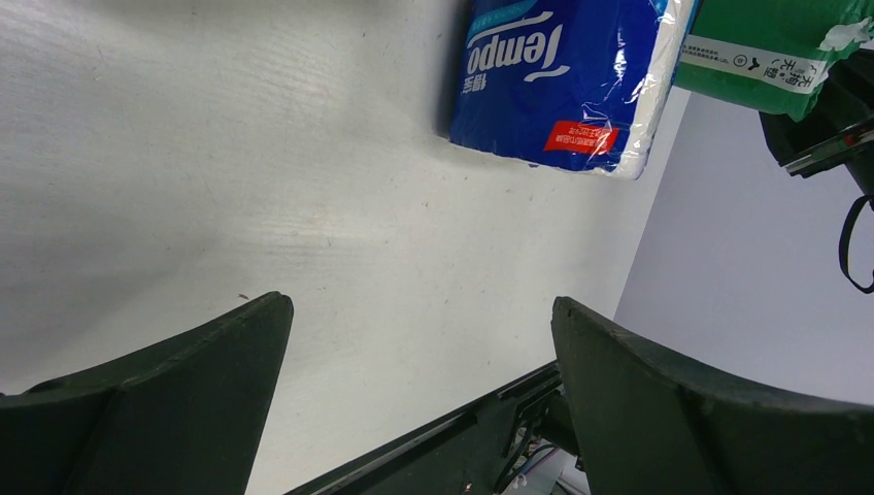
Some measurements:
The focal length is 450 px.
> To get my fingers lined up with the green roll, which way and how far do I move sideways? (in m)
right: 0.210 m
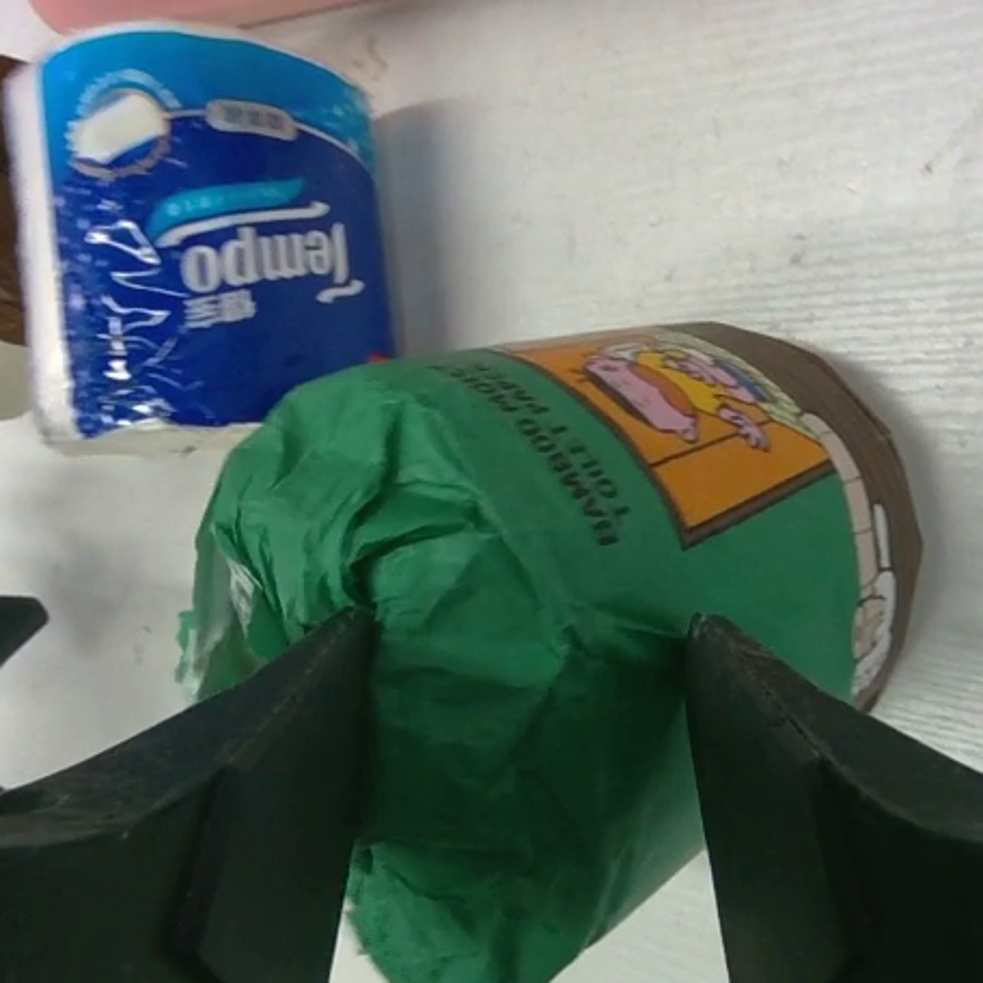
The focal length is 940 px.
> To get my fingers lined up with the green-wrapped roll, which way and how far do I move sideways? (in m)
right: 0.004 m
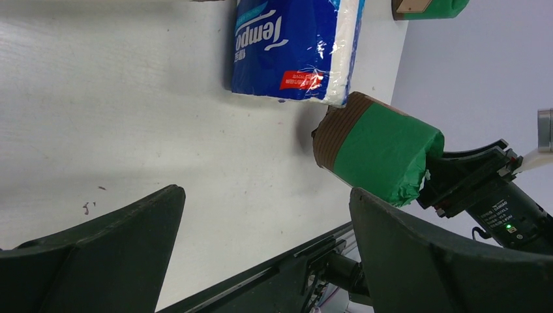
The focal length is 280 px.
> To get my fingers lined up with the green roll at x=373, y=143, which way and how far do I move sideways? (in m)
right: 0.118 m
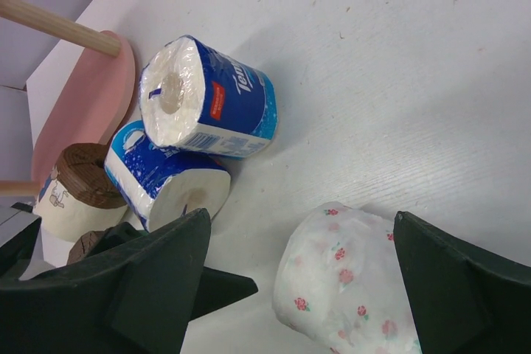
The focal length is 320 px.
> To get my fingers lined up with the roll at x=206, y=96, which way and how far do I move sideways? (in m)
left: 0.085 m
